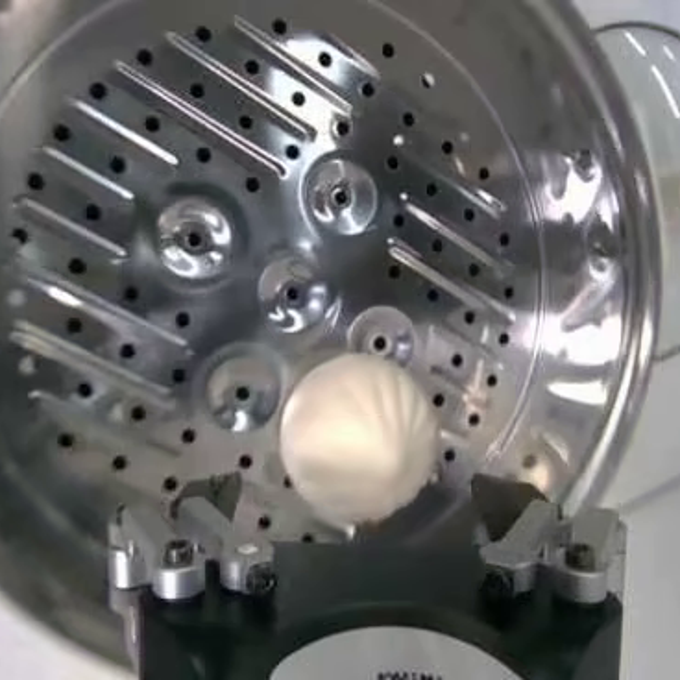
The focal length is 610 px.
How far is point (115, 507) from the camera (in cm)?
26.7
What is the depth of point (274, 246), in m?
0.278
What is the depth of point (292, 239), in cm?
28.1
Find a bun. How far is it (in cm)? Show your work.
Position in the image: (361, 510)
Edge pixels: (314, 370), (401, 507)
Size in the image = sqrt((401 - 314)^2 + (507 - 370)^2) = 162 px
True size ≈ 7.0 cm
Depth = focal length * true size / size in the image = 610 * 7.0 / 162 = 26.4 cm
